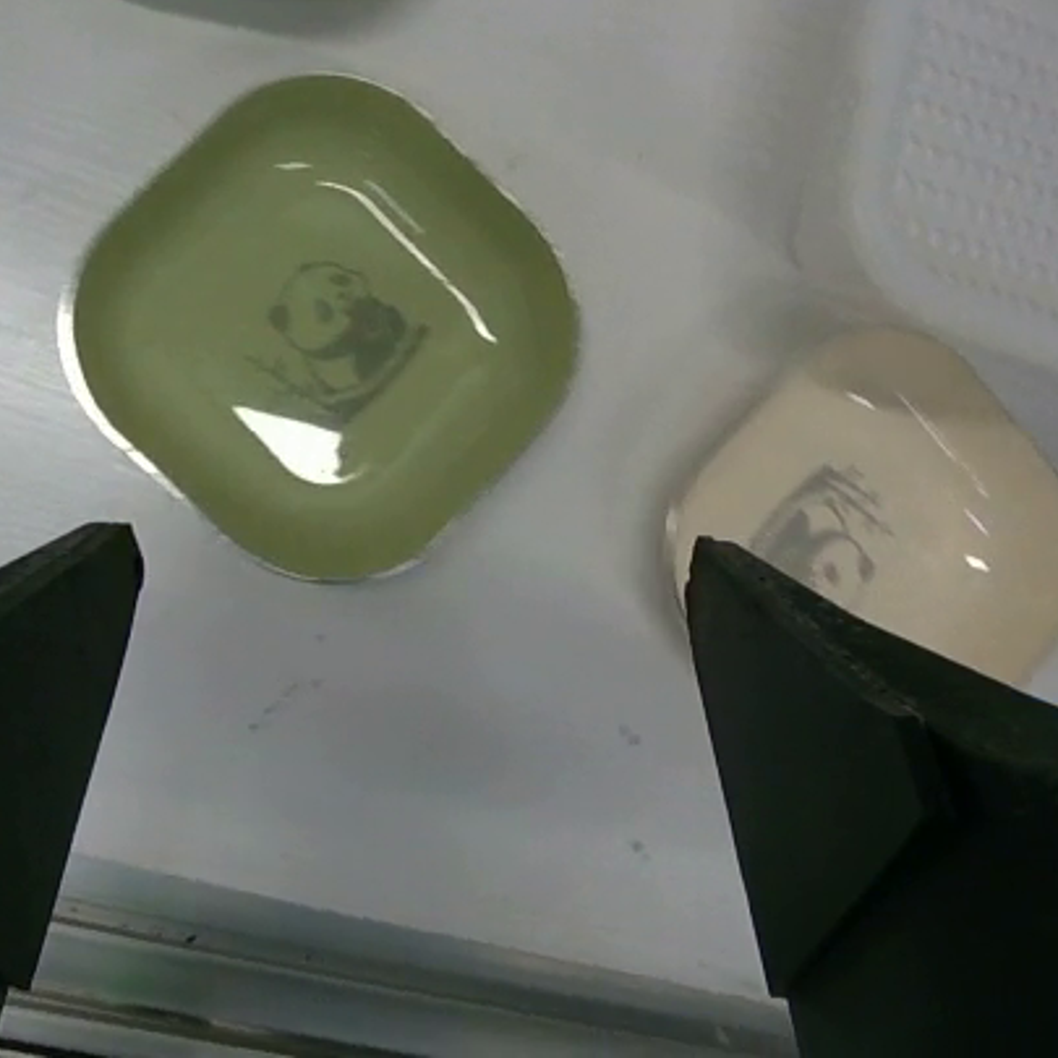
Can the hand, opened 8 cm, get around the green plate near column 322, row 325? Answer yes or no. No.
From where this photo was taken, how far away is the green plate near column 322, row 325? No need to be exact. Maybe 35 cm.
